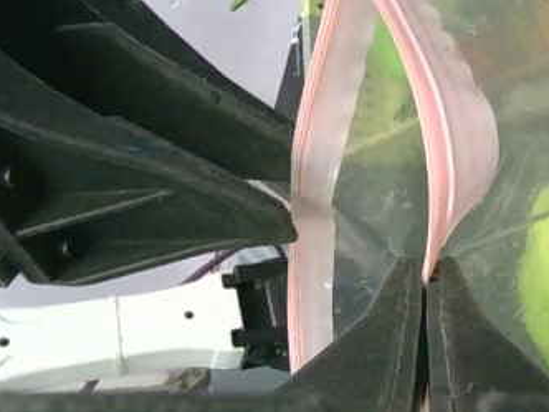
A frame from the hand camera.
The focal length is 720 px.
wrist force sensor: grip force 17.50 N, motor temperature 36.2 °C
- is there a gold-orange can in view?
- no, there isn't one
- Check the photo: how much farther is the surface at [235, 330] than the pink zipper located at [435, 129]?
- 416 millimeters.
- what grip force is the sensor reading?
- 17.50 N
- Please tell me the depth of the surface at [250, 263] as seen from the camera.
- 627 millimeters.
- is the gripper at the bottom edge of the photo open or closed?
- it's closed, with its two fingertips pressed together.
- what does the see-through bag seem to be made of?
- it seems to be made of clear, flexible plastic.
